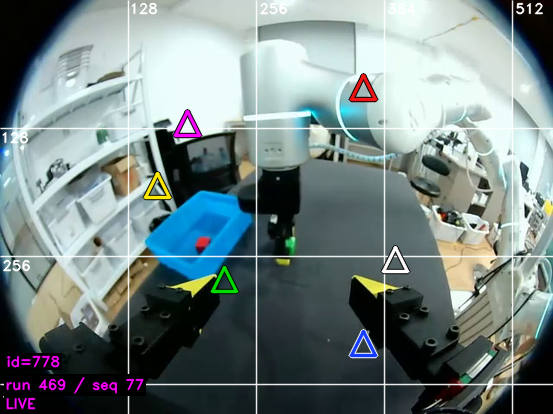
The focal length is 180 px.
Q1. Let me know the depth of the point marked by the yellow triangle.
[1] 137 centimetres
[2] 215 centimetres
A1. [1] 137 centimetres

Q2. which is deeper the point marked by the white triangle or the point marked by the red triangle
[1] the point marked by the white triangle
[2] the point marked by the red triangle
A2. [1] the point marked by the white triangle

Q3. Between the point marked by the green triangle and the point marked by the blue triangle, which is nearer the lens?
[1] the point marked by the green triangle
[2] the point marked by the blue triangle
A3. [2] the point marked by the blue triangle

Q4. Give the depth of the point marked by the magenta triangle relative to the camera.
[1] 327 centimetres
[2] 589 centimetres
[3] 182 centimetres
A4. [3] 182 centimetres

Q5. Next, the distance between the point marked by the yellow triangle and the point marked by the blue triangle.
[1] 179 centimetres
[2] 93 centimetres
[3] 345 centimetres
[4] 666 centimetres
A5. [1] 179 centimetres

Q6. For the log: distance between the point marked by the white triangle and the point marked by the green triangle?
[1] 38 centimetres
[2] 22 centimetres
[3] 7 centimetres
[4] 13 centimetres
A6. [1] 38 centimetres

